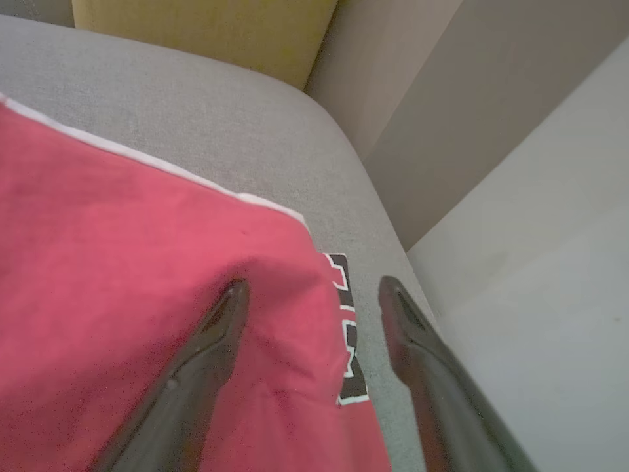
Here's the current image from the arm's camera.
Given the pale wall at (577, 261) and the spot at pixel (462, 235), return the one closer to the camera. pale wall at (577, 261)
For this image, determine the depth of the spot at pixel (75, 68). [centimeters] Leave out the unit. 23.8
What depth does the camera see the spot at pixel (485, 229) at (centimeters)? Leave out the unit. 52.8
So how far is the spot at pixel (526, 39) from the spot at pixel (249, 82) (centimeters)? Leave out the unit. 28.5
